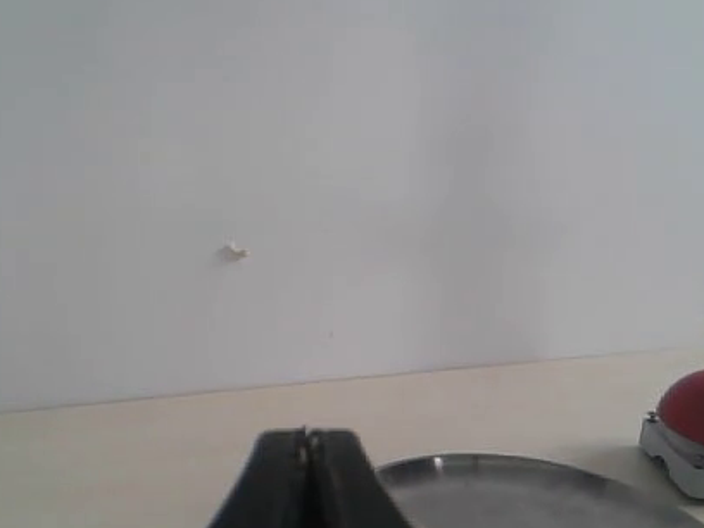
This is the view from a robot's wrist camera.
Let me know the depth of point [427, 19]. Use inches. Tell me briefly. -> From the viewpoint of this photo, point [427, 19] is 26.3 inches away.
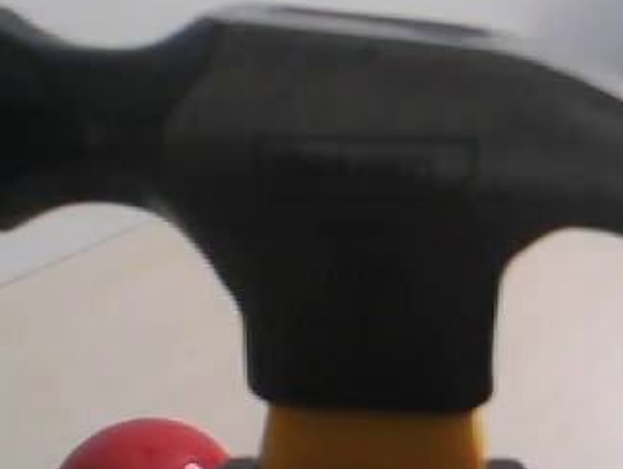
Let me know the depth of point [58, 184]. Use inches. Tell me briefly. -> From the viewpoint of this photo, point [58, 184] is 3.6 inches away.
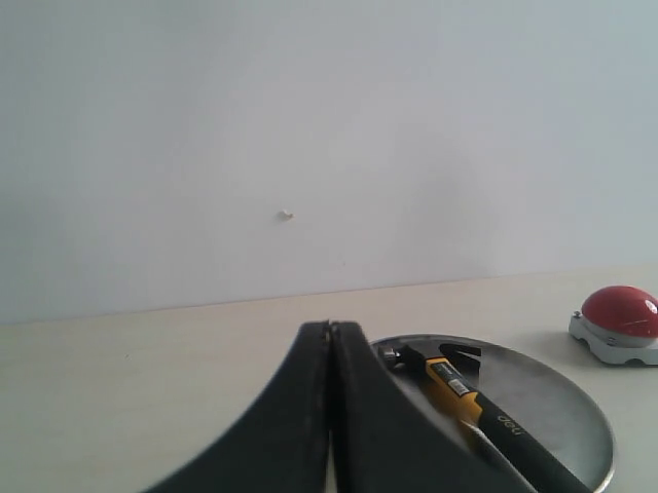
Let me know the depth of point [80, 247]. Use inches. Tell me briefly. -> From the viewpoint of this photo, point [80, 247] is 24.8 inches away.
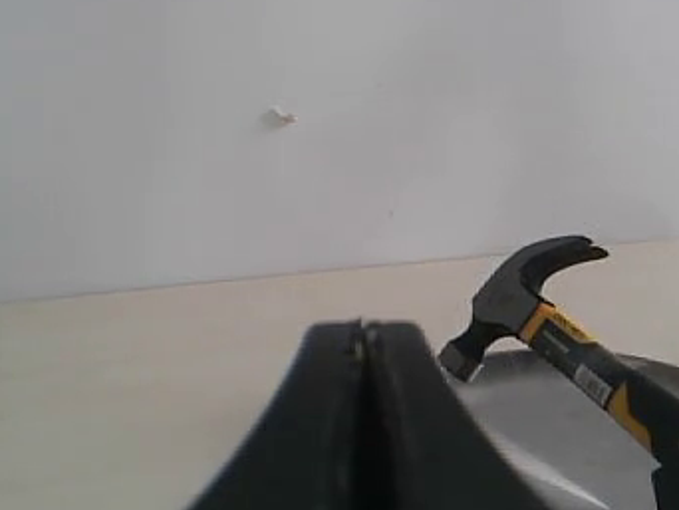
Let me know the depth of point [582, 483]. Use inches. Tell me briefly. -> From the viewpoint of this photo, point [582, 483] is 19.8 inches away.
